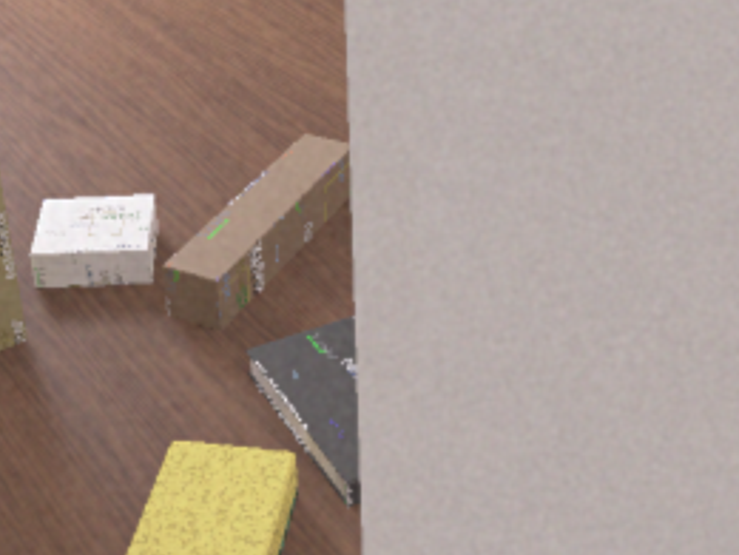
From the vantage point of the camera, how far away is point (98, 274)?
100.4cm

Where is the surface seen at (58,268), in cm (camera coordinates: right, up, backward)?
(-21.0, 0.5, -100.0)

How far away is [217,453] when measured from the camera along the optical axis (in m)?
0.821

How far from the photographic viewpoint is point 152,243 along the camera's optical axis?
102.4 cm

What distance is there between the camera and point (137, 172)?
3.726 feet

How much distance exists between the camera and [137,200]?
104.6 centimetres

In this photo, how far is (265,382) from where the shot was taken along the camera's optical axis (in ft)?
2.976

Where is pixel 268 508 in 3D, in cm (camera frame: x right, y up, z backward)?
(-5.3, -11.9, -78.6)

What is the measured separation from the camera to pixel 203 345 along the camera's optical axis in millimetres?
953

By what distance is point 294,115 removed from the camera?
3.958 feet

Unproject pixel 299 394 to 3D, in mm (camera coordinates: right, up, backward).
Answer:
(-41, -68, -883)

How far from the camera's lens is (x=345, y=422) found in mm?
861
